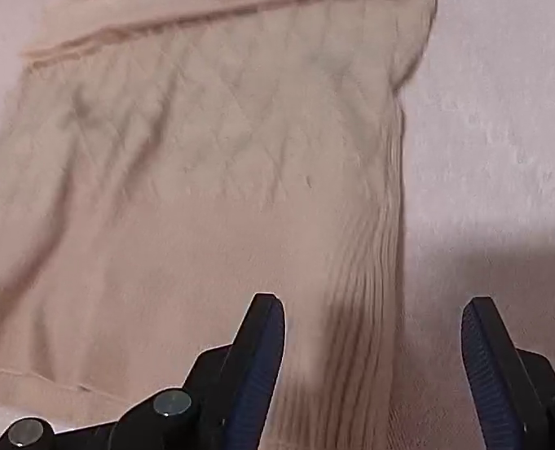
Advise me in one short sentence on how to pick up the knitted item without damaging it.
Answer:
Pinch a fold of the fabric gently and lift slowly so the knit doesn't snag or stretch.
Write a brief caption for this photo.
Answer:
Gripper above a peach knit garment
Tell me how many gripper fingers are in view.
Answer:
Two gripper fingers
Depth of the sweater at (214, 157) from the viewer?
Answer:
approx. 257 millimeters
